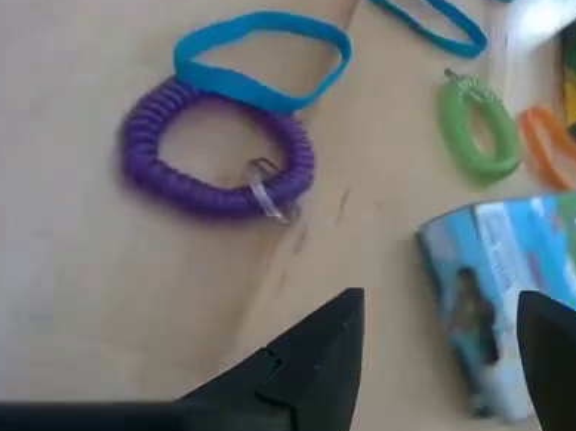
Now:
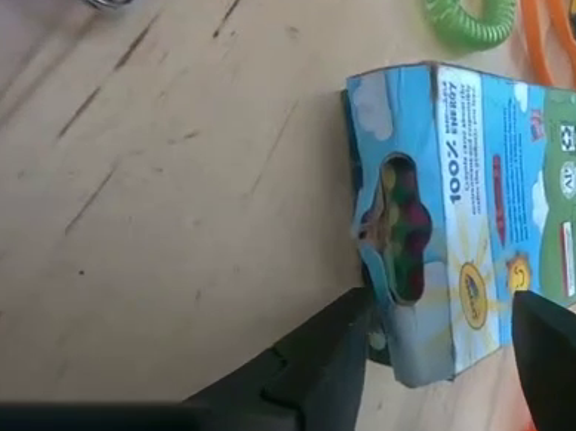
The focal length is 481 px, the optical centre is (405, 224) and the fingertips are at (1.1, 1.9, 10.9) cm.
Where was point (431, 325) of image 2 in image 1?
[510, 375]
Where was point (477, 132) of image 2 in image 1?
[511, 240]
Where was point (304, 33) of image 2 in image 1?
[385, 204]
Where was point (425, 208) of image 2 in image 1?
[488, 298]
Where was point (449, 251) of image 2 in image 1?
[510, 323]
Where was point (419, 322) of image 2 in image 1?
[502, 374]
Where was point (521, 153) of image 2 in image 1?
[548, 246]
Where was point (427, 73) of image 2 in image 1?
[468, 212]
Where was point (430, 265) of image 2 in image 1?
[500, 336]
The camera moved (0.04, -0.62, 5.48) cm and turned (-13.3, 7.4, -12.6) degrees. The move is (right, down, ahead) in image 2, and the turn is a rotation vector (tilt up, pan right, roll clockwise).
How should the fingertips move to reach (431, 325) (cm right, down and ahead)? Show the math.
Match in image 1: (510, 375)
Lens distortion: small
With the camera's turn undone = (510, 375) rotated by (13.3, -7.4, 12.6) degrees = (422, 269)
Shift in y = 269 - 325 = -56 px
Pixels from centre = 269 - 224 = 45 px
Depth = (focal length * move down - pixels from centre * move ahead) / shift = (481 * (-0.62) - 45 * 5.48) / (-56) = (-298.22 - 246.6) / (-56) = -544.82 / (-56) = 9.7 cm
Right of the camera = (x - centre x) * depth / focal length = (431 - 405) * 9.7 / 481 = 0.5 cm
Down from the camera = (y - centre y) * depth / focal length = (325 - 224) * 9.7 / 481 = 2.0 cm
Offset = (right, down, depth) - fingertips = (0.5, 2.0, 9.7) - (1.1, 1.9, 10.9) = (-0.6, 0.1, -1.2) cm
Would the fingertips close on that exact spot? yes
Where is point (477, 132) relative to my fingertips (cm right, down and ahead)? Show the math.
Match in image 1: (511, 240)
Lens distortion: small
With the camera's turn undone = (511, 240) rotated by (13.3, -7.4, 12.6) degrees = (455, 145)
Shift in x = 455 - 477 = -22 px
Pixels from centre = 455 - 405 = 50 px
Depth = (focal length * move right - pixels from centre * move ahead) / shift = (481 * 0.04 - 50 * 5.48) / (-22) = (19.24 - 274) / (-22) = -254.76 / (-22) = 11.6 cm
Right of the camera = (x - centre x) * depth / focal length = (477 - 405) * 11.6 / 481 = 1.7 cm
Down from the camera = (y - centre y) * depth / focal length = (132 - 224) * 11.6 / 481 = -2.2 cm
Offset = (right, down, depth) - fingertips = (1.7, -2.2, 11.6) - (1.1, 1.9, 10.9) = (0.6, -4.1, 0.7) cm
Would the fingertips close on that exact spot? no
